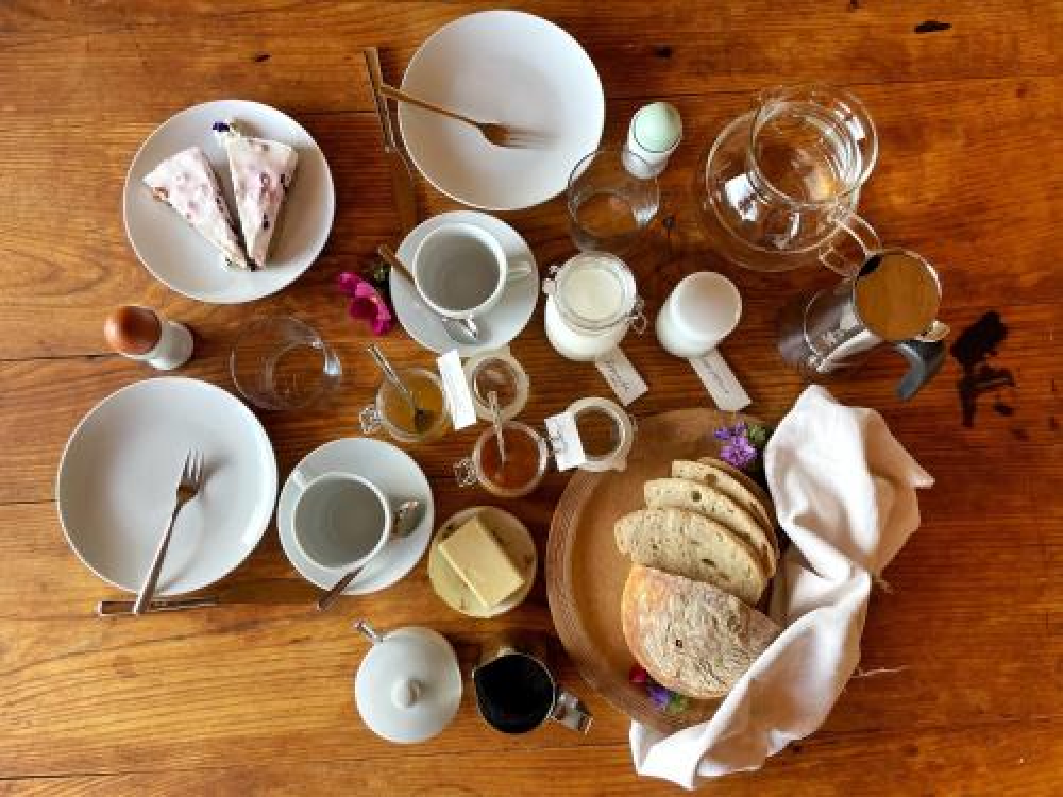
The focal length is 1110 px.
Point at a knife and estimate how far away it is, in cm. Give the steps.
Position in the image: (392, 147)
Opposite edges: (368, 47), (411, 228)
Apparent size = sqrt((411 - 368)**2 + (228 - 47)**2) = 186 px
Real size ~ 17.7 cm
Depth = focal length * real size / apparent size = 1110 * 17.7 / 186 = 105.6 cm
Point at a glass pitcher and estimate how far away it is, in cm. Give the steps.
Position in the image: (791, 181)
Opposite edges: (747, 266), (838, 90)
Apparent size = sqrt((838 - 747)**2 + (266 - 90)**2) = 198 px
Real size ~ 18.6 cm
Depth = focal length * real size / apparent size = 1110 * 18.6 / 198 = 104.3 cm
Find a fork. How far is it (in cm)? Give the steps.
Position in the image: (481, 126)
Opposite edges: (381, 88), (538, 143)
Apparent size = sqrt((538 - 381)**2 + (143 - 88)**2) = 166 px
Real size ~ 15.9 cm
Depth = focal length * real size / apparent size = 1110 * 15.9 / 166 = 106.3 cm
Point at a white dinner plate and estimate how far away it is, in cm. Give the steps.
Position in the image: (147, 479)
Opposite edges: (64, 532), (266, 436)
Apparent size = sqrt((266 - 64)**2 + (532 - 436)**2) = 224 px
Real size ~ 20.5 cm
Depth = focal length * real size / apparent size = 1110 * 20.5 / 224 = 101.6 cm
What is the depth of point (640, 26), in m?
1.075
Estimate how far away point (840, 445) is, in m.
0.970
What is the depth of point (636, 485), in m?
1.025
